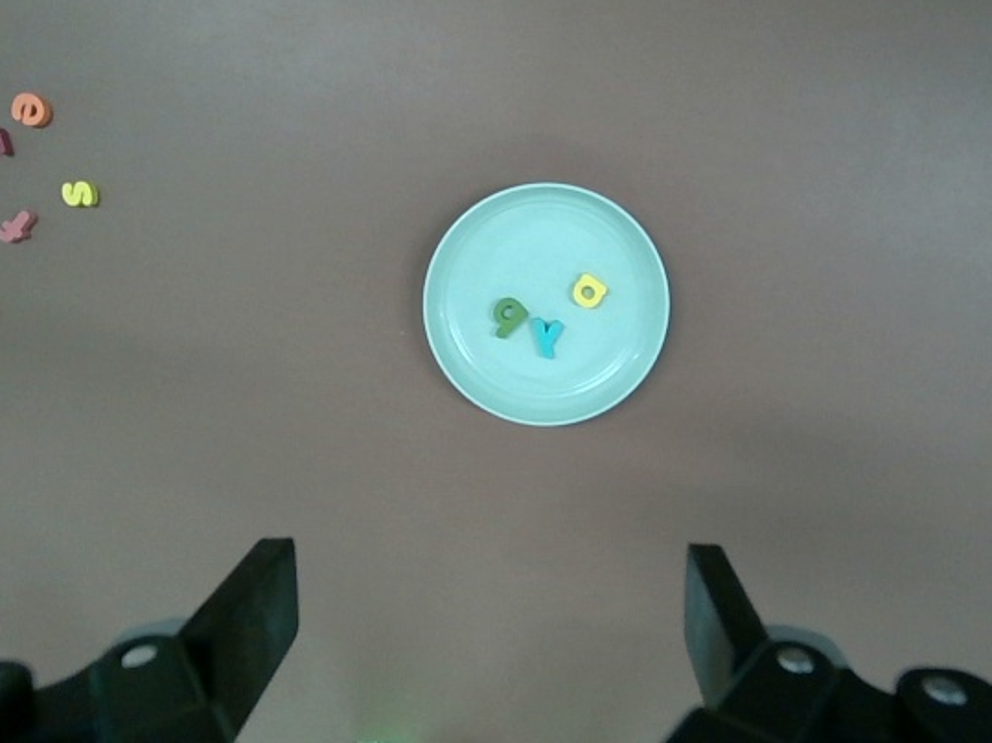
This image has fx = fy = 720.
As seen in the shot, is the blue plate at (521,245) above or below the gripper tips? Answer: above
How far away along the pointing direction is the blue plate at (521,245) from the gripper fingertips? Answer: 431 mm
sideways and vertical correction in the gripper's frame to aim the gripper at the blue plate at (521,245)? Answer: left 3 mm and up 59 mm
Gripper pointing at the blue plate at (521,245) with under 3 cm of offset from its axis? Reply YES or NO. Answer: NO
